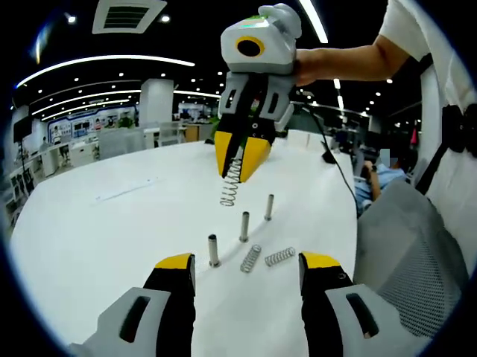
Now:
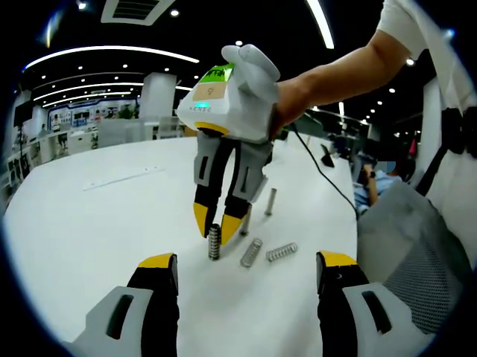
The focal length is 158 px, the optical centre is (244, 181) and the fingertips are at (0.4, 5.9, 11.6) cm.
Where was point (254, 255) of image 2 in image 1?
[253, 260]
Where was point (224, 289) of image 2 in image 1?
[225, 294]
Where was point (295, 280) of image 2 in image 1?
[292, 283]
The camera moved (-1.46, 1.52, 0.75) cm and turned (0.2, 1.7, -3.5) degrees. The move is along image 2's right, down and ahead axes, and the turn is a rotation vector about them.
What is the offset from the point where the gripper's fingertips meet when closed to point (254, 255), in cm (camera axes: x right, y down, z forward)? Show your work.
Match in image 1: (253, 260)
Lens distortion: small
Corrected for the turn = (253, 260) rotated by (-0.2, -1.7, 3.5) degrees = (243, 261)
Parallax in x = 243 − 254 = -11 px
Pixels from centre = 243 − 244 = -1 px
Depth = (focal length × move right − pixels from centre × move ahead) / parallax = (158 × (-1.46) − (-1) × 0.75) / (-11) = (-230.68 − (-0.75)) / (-11) = -229.93 / (-11) = 20.9 cm
Right of the camera ≈ 1.5 cm
Down from the camera ≈ 10.6 cm
Offset = (right, down, depth) − fingertips = (1.5, 10.6, 20.9) − (0.4, 5.9, 11.6) = (1.1, 4.7, 9.3) cm
Between the fingers? no
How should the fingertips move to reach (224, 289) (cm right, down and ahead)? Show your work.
Match in image 1: (225, 294)
Lens distortion: too large to triangulate
Depth by eye ≈ 15.6 cm
Right of the camera ≈ -2.4 cm
Down from the camera ≈ 12.9 cm
Offset = (right, down, depth) − fingertips = (-2.4, 12.9, 15.6) − (0.4, 5.9, 11.6) = (-2.8, 7.0, 4.0) cm
Between the fingers? no
